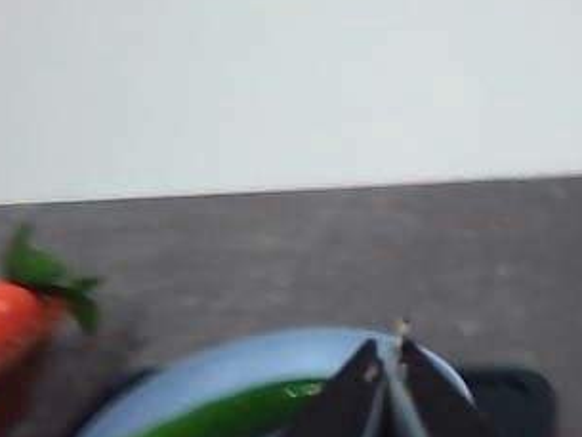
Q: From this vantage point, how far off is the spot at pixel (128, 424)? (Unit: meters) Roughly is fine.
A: Roughly 0.47 m from the viewpoint.
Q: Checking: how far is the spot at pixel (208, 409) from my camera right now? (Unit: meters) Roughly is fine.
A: That's 0.45 m.
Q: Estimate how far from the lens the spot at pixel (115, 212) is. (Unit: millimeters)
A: 858 mm from the camera.
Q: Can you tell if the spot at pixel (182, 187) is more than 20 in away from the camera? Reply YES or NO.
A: YES
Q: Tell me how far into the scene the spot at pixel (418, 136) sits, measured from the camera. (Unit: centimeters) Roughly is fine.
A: Maybe 77 cm.
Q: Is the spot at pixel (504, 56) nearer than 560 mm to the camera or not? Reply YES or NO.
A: NO
